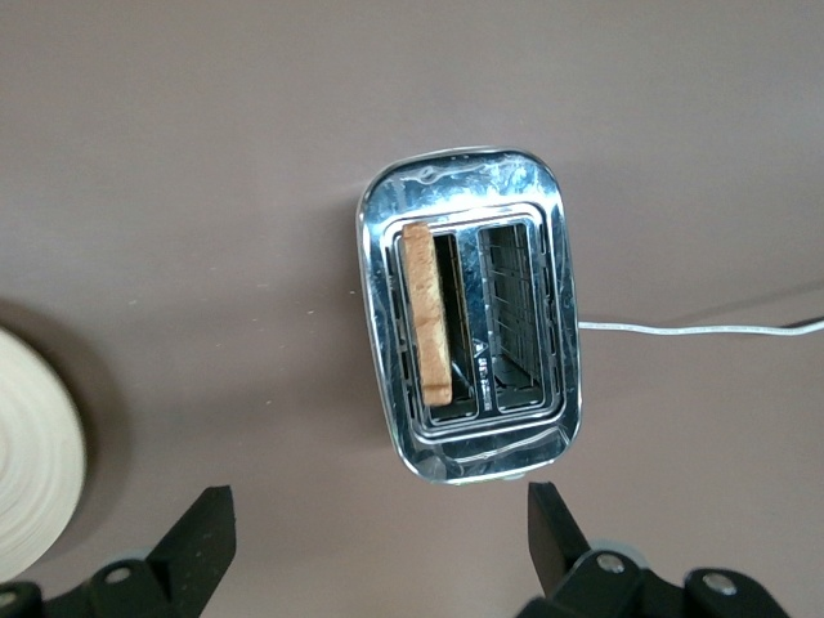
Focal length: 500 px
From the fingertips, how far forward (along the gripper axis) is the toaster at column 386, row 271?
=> 20 cm
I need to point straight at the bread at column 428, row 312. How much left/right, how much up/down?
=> 2 cm right, then 4 cm up
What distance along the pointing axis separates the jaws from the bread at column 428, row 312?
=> 19 cm
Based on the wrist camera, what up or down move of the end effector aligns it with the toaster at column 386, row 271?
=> 7 cm up
